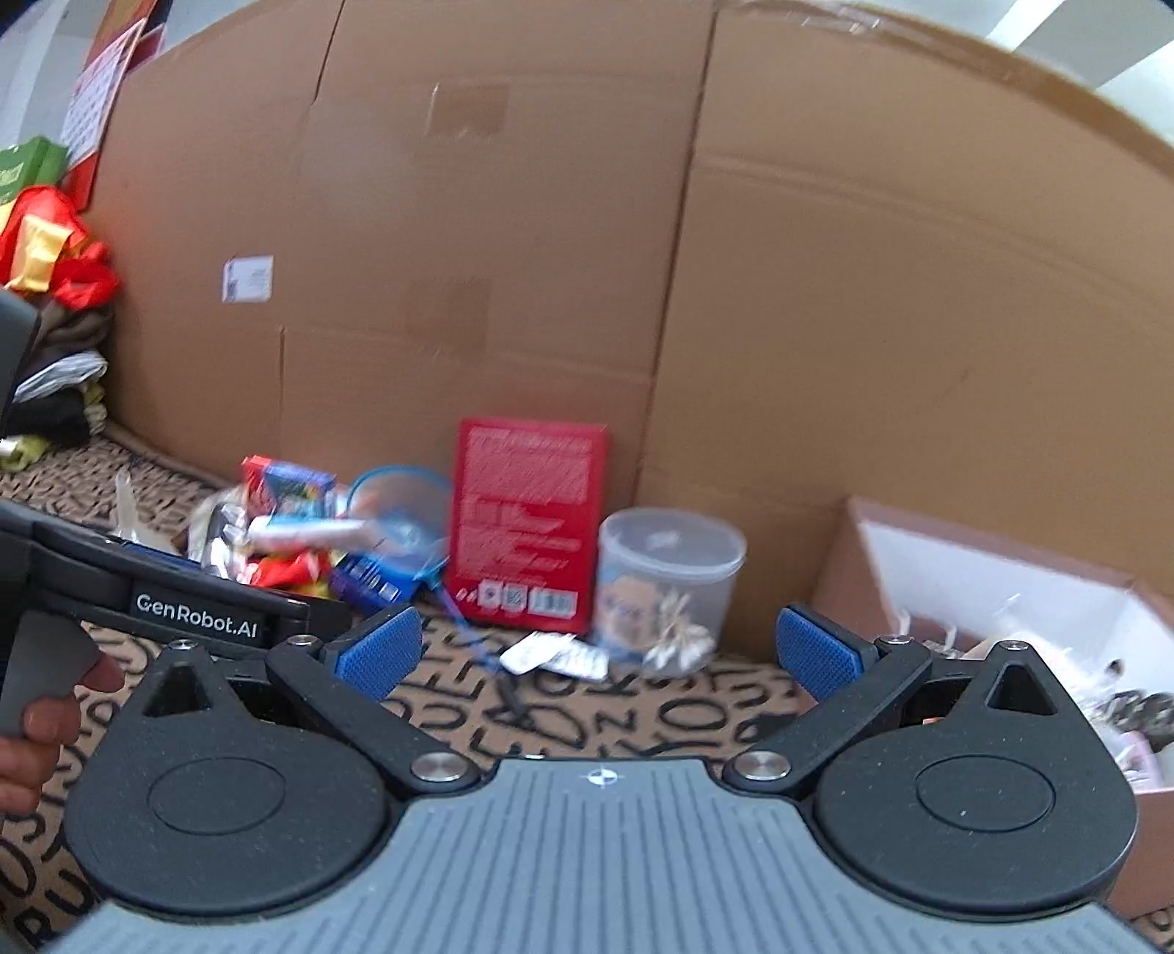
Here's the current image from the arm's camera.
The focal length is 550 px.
Toward the box @ (527,494), how far does the white paper @ (246,276) need to go in each camera direction: left/right, up/down, forward/back? I need it in m. A rough figure will do. Use signs: + is right and up and forward. Format: JSON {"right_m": 0.29, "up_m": -0.20, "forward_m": -0.07}
Would a finger opening of 0.05 metres be wide enough for the box @ (527,494)? Format: JSON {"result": false}
